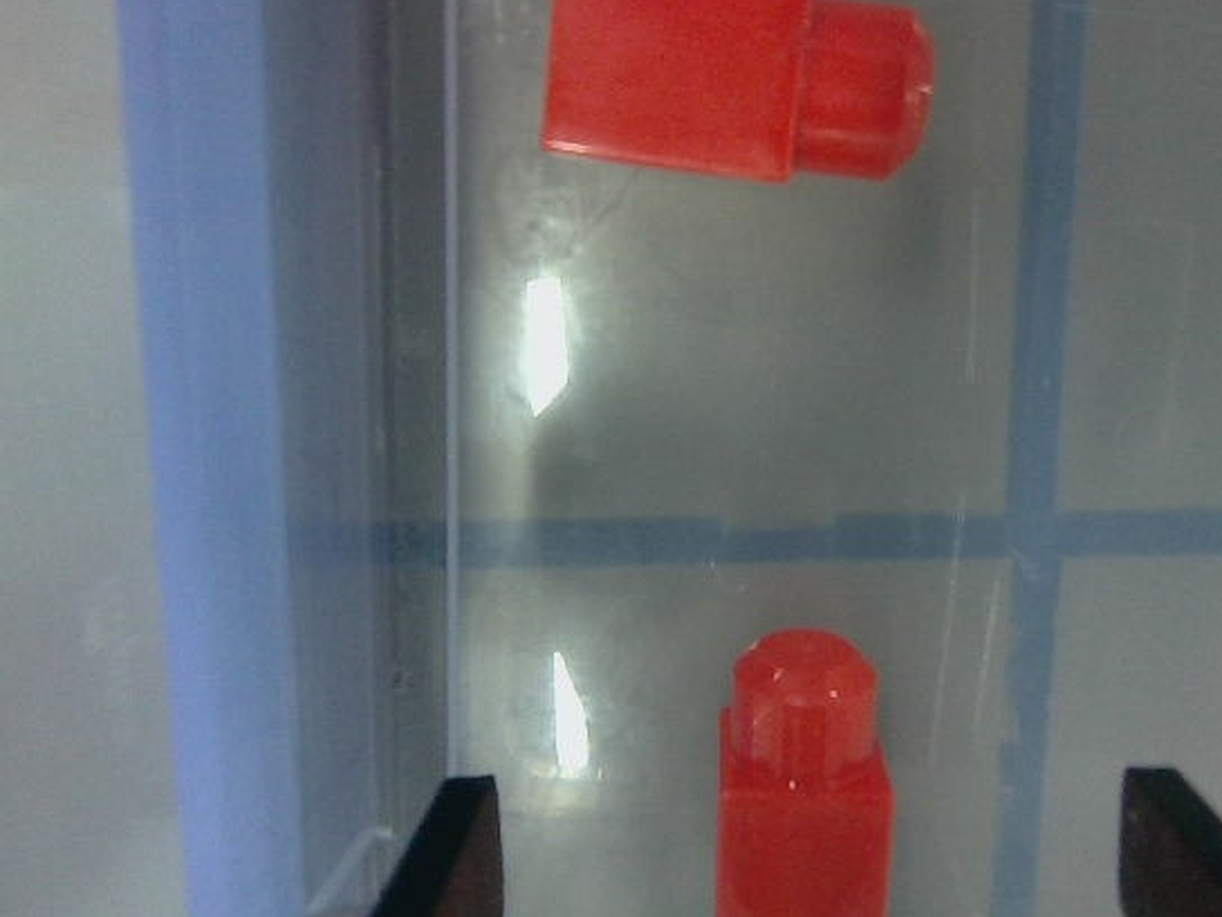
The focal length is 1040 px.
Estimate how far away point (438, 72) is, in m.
0.194
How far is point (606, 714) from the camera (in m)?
0.227
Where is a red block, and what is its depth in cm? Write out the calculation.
Position in the image: (806, 801)
Edge pixels: (718, 792), (893, 792)
Apparent span = 893 − 718 = 175 px
Physical span ≈ 3.3 cm
Distance from the camera = focal length × physical span / apparent span = 1040 × 3.3 / 175 = 19.6 cm
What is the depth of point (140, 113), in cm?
19.7
